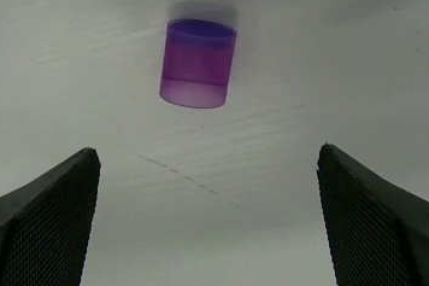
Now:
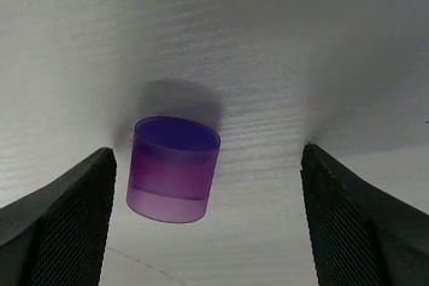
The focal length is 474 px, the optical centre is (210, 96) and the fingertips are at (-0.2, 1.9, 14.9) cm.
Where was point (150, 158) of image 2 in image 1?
[181, 46]
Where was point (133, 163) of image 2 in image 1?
[165, 55]
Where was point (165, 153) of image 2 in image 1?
[194, 41]
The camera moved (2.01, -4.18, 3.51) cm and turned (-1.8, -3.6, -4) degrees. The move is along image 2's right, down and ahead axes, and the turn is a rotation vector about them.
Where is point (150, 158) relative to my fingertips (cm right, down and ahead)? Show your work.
Same point in image 1: (181, 46)
Lens distortion: small
Corrected for the turn = (181, 46) rotated by (1.8, 3.6, 4) degrees = (215, 30)
Disparity in y = 30 - 158 = -128 px
Pixels from centre = 30 - 96 = -66 px
Depth = (focal length * move down - pixels from centre * move ahead) / disparity = (474 * (-4.18) - (-66) * 3.51) / (-128) = (-1981.32 - (-231.66)) / (-128) = -1749.66 / (-128) = 13.7 cm
Right of the camera = (x - centre x) * depth / focal length = (150 - 210) * 13.7 / 474 = -1.7 cm
Down from the camera = (y - centre y) * depth / focal length = (158 - 96) * 13.7 / 474 = 1.8 cm
From the fingertips = (right, down, depth) - fingertips = (-1.7, 1.8, 13.7) - (-0.2, 1.9, 14.9) = (-1.5, -0.1, -1.2) cm
Is that point where the fingertips would close? maybe
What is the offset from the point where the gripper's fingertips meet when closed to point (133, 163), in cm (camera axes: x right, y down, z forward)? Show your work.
Same point in image 1: (165, 55)
Lens distortion: small
Corrected for the turn = (165, 55) rotated by (1.8, 3.6, 4) degrees = (198, 38)
Disparity in y = 38 - 163 = -125 px
Pixels from centre = 38 - 96 = -58 px
Depth = (focal length * move down - pixels from centre * move ahead) / disparity = (474 * (-4.18) - (-58) * 3.51) / (-125) = (-1981.32 - (-203.58)) / (-125) = -1777.74 / (-125) = 14.2 cm
Right of the camera = (x - centre x) * depth / focal length = (133 - 210) * 14.2 / 474 = -2.3 cm
Down from the camera = (y - centre y) * depth / focal length = (163 - 96) * 14.2 / 474 = 2.0 cm
From the fingertips = (right, down, depth) - fingertips = (-2.3, 2.0, 14.2) - (-0.2, 1.9, 14.9) = (-2.1, 0.1, -0.7) cm
Is that point where the fingertips would close? maybe
